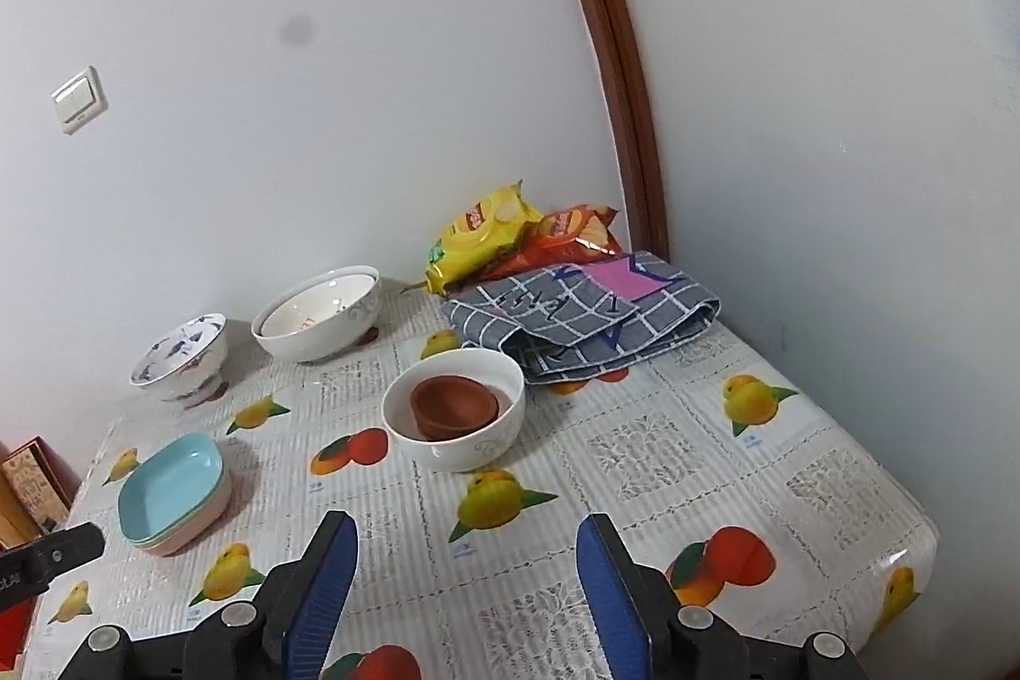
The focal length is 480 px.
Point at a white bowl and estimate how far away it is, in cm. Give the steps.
Pixel: (489, 367)
Opposite edges: (381, 409), (525, 409)
Apparent span = 525 - 381 = 144 px
Physical span: about 12.2 cm
Depth = focal length * physical span / apparent span = 480 * 12.2 / 144 = 40.7 cm
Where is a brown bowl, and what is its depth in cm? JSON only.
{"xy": [450, 406], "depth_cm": 40.5}
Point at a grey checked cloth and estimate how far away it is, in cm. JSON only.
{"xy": [567, 322], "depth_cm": 49.5}
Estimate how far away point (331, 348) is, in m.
0.60
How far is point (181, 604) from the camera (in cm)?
35.0
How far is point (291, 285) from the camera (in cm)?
71.9
